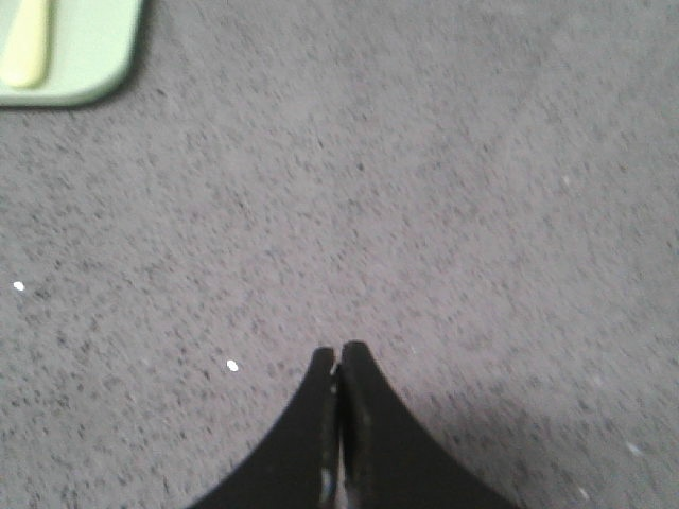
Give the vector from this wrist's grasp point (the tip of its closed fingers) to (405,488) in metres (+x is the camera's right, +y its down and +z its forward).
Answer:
(0.005, -0.002, -0.053)

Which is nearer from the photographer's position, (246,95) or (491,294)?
(491,294)

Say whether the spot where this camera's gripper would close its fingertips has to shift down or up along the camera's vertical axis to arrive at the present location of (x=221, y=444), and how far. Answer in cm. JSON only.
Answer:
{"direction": "down", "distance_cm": 4.8}

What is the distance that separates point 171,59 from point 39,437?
220 millimetres

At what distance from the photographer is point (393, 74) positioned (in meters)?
0.324

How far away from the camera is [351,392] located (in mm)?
90

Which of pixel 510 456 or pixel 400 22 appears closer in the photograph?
pixel 510 456

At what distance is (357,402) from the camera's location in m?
0.087

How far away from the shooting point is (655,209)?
0.918 ft

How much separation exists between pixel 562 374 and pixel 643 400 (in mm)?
34

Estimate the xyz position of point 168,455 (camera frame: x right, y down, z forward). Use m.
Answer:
(-0.065, 0.083, 0.205)

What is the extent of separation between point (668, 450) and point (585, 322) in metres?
0.059

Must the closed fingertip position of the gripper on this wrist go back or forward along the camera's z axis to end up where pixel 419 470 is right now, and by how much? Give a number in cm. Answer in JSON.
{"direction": "back", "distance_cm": 4.8}

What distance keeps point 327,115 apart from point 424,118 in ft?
0.188

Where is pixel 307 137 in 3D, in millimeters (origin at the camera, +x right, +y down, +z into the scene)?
(-16, -59, 294)

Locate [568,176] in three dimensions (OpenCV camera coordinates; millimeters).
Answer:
(127, -36, 289)

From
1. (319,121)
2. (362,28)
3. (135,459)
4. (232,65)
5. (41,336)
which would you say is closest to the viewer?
(135,459)

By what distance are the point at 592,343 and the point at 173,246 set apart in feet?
0.657

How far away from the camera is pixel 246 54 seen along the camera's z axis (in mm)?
327

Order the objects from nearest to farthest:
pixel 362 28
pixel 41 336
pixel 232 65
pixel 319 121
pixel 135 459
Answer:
pixel 135 459 → pixel 41 336 → pixel 319 121 → pixel 232 65 → pixel 362 28

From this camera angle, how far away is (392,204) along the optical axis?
27.3cm

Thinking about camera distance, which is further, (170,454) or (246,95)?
(246,95)

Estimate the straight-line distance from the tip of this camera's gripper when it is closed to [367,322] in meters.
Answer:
0.122

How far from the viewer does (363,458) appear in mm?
72

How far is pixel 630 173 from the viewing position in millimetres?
292

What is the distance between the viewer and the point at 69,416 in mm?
211

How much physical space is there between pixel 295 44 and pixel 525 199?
17.3cm
